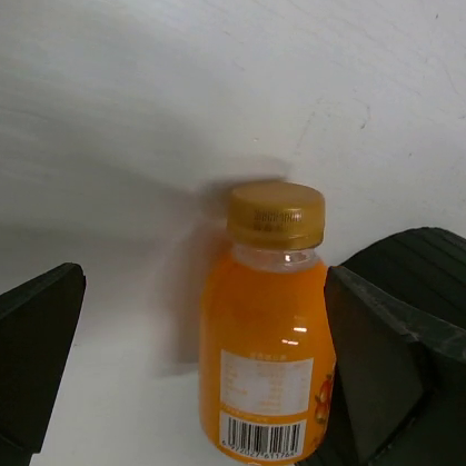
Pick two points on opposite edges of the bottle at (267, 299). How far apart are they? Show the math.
True size ≈ 12.1 cm
Edges: (267, 182), (267, 465)
Size in the image = 465 - 182 = 283 px
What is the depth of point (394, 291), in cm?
22.9
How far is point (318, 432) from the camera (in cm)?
19.0
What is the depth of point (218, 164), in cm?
18.1
